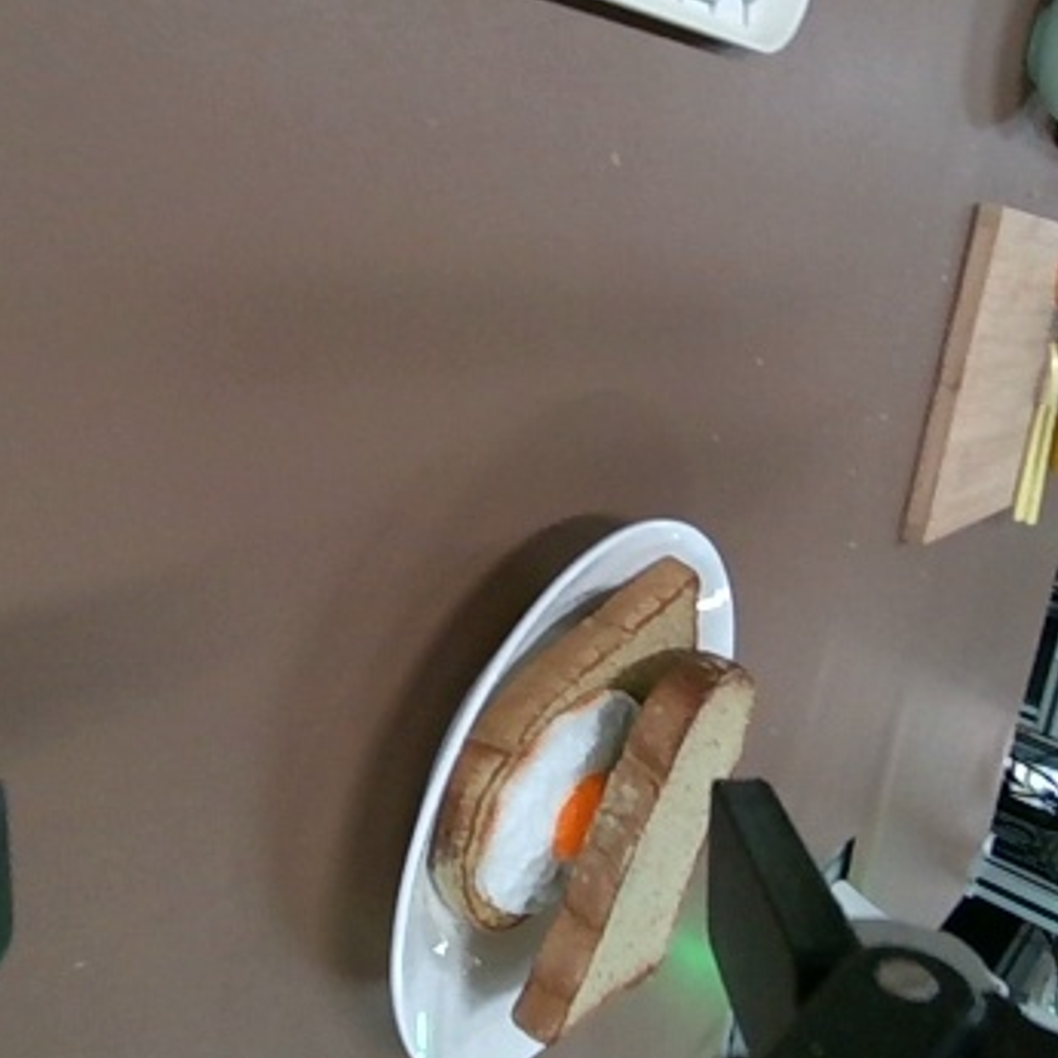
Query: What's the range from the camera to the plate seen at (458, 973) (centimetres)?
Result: roughly 44.8 cm
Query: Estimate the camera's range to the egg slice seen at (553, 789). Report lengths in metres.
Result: roughly 0.430 m
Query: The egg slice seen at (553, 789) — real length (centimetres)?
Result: roughly 8.4 cm
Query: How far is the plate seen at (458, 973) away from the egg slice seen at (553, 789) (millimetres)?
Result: roughly 86 mm
